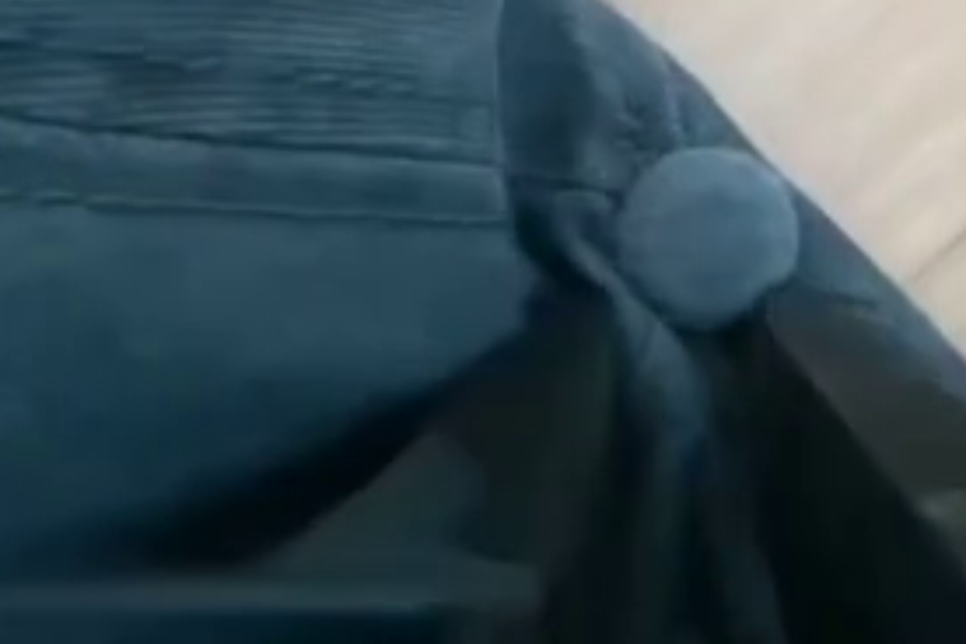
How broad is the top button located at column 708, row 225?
0.5 inches
